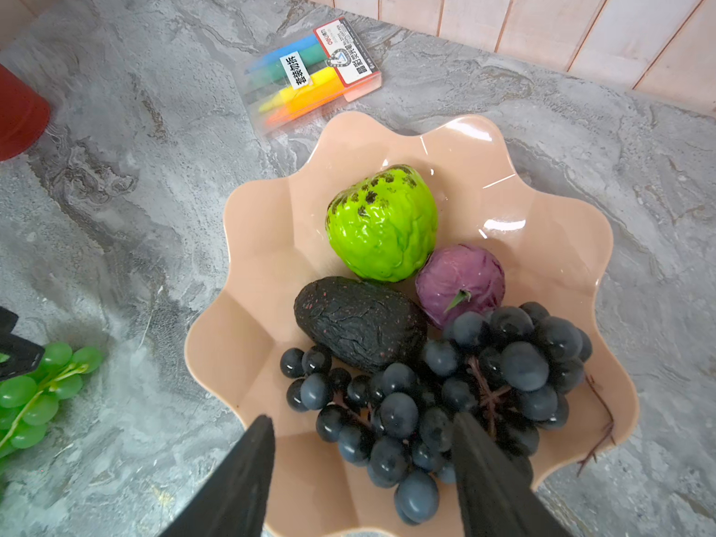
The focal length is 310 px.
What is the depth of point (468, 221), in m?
0.237
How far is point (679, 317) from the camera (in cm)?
22.2
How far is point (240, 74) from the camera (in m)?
0.351
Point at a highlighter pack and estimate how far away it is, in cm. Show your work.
Position in the image: (321, 69)
Edges: (243, 102), (366, 50)
Apparent size = sqrt((366 - 243)^2 + (102 - 50)^2) = 134 px
Actual size ≈ 13.5 cm
Distance = focal length * actual size / apparent size = 310 * 13.5 / 134 = 31.2 cm
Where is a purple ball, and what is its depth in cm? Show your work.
Position in the image: (463, 272)
Edges: (417, 296), (501, 267)
Apparent size = sqrt((501 - 417)^2 + (296 - 267)^2) = 89 px
Actual size ≈ 5.4 cm
Distance = focal length * actual size / apparent size = 310 * 5.4 / 89 = 18.8 cm
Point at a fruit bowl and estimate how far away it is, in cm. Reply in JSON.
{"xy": [546, 235], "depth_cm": 20.3}
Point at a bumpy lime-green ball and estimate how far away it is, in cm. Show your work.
Position in the image: (383, 214)
Edges: (336, 253), (434, 204)
Apparent size = sqrt((434 - 336)^2 + (253 - 204)^2) = 110 px
Actual size ≈ 7.0 cm
Distance = focal length * actual size / apparent size = 310 * 7.0 / 110 = 19.7 cm
